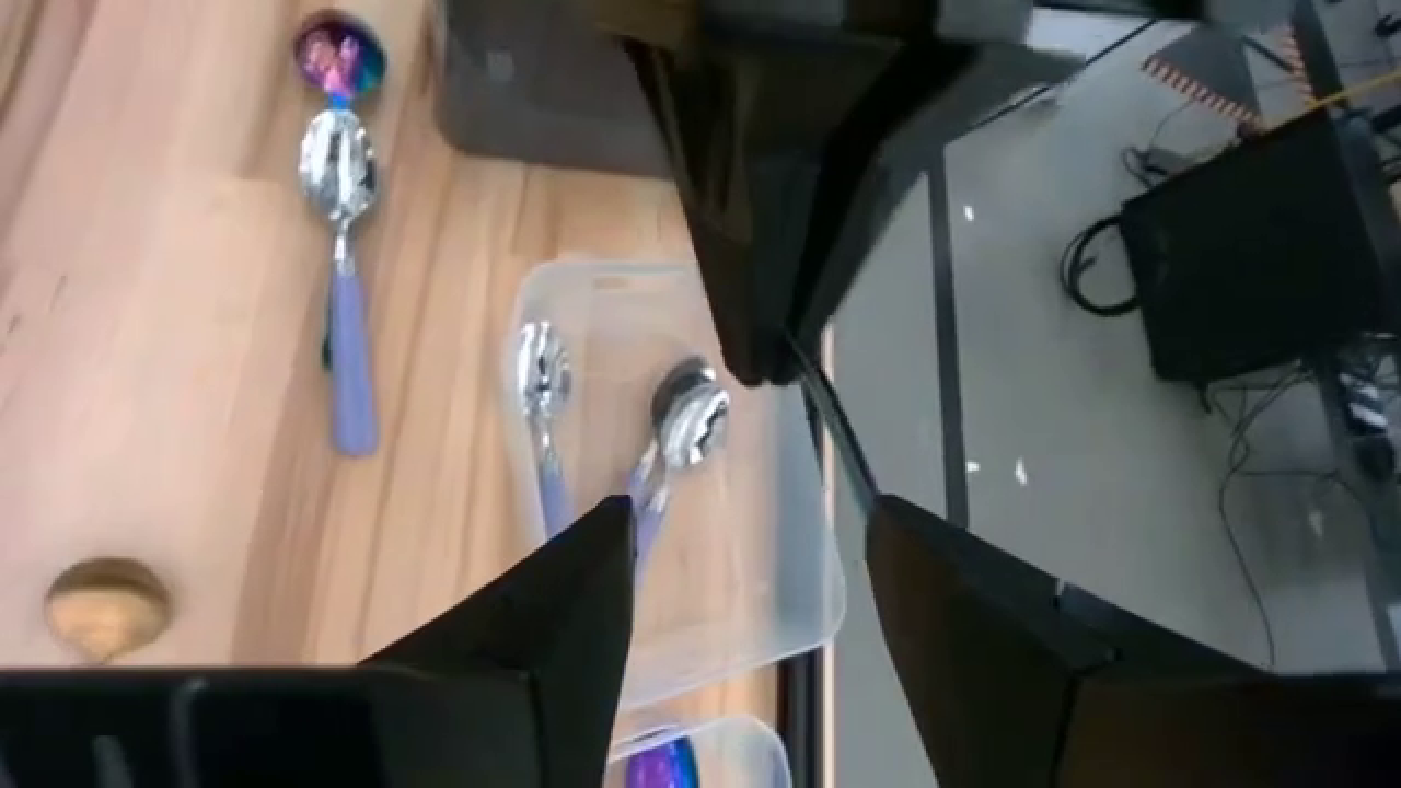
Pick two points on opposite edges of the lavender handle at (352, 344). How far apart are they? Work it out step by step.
Real size ≈ 8.9 cm
Endpoints: (350, 269), (356, 453)
Size in pixels = sqrt((356 - 350)^2 + (453 - 269)^2) = 184 px
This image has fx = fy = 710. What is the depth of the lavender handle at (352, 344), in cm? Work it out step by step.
Distance from the camera = focal length * real size / size in pixels = 710 * 8.9 / 184 = 34.3 cm
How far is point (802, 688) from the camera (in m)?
0.403
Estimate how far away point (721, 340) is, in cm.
15.7
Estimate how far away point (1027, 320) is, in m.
1.959
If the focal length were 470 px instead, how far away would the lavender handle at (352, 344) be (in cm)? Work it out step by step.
Distance from the camera = focal length * real size / size in pixels = 470 * 8.9 / 184 = 22.7 cm
